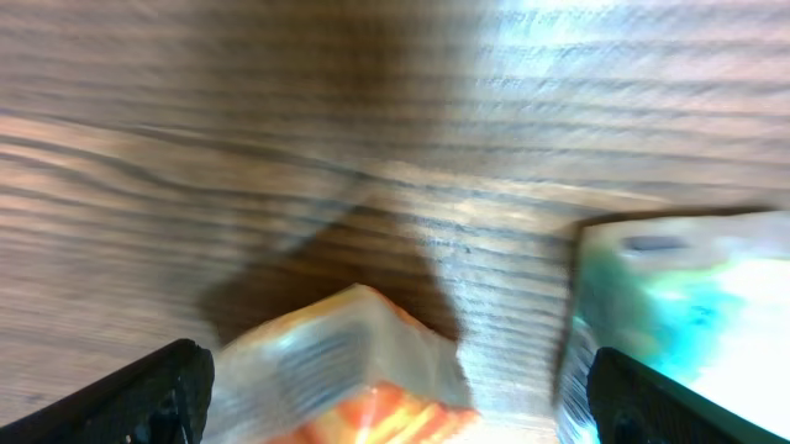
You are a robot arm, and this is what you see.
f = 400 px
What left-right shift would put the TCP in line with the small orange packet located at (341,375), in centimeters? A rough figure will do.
left 1 cm

